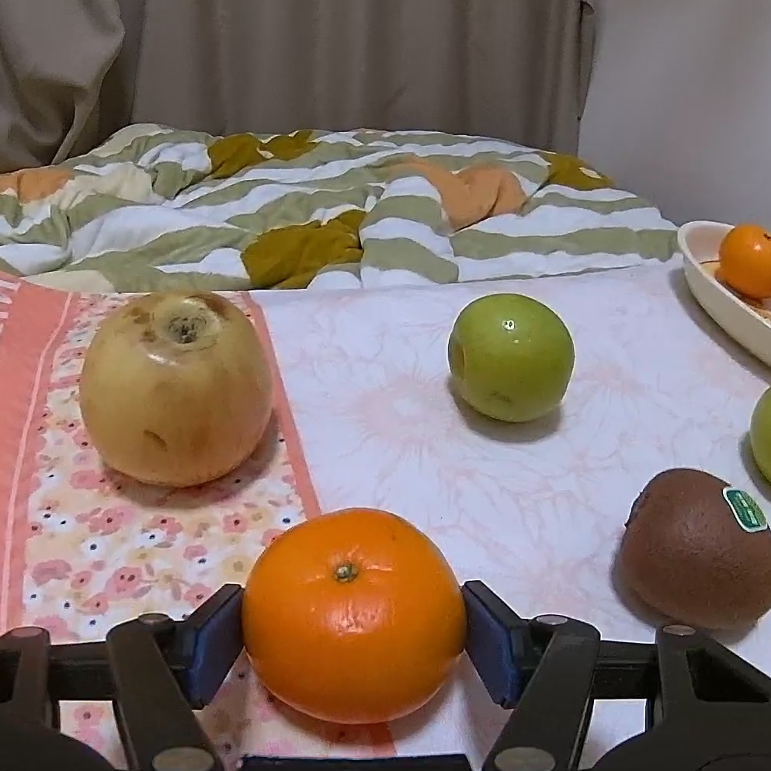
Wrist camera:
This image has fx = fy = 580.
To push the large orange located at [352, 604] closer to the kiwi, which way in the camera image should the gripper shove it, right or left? right
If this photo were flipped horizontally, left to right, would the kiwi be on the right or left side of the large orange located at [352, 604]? left
